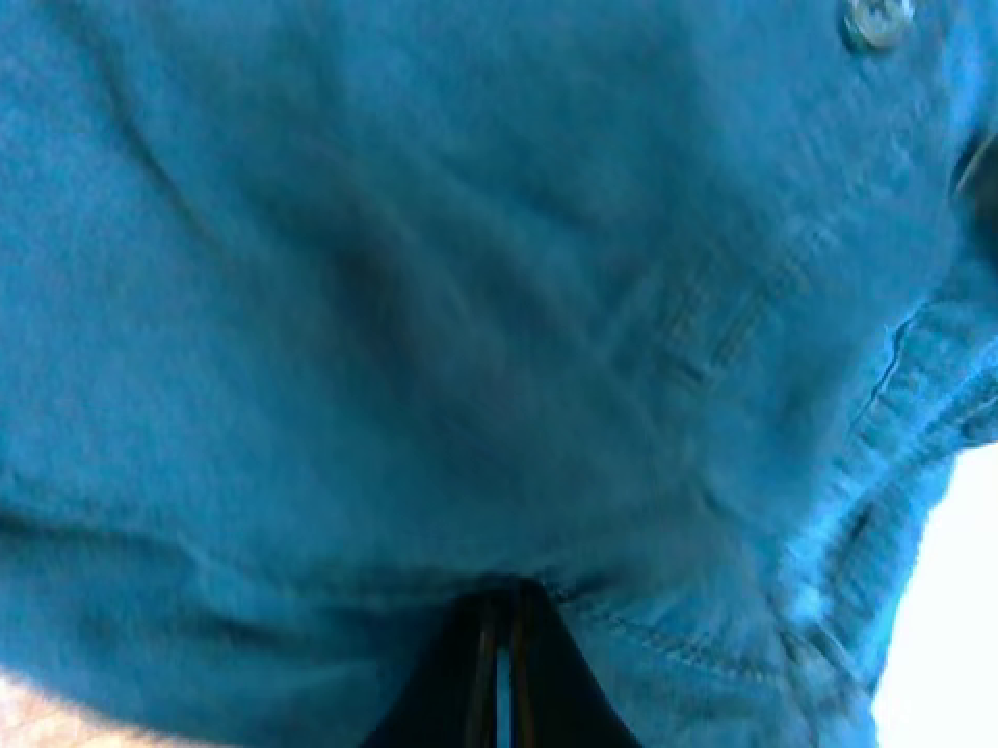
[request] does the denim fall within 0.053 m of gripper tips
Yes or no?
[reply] no
